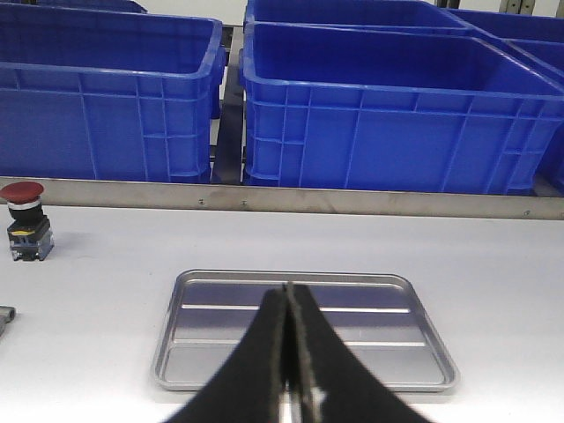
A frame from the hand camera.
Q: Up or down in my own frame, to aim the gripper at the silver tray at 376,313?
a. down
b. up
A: a.
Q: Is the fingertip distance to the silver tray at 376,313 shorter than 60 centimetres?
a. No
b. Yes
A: b.
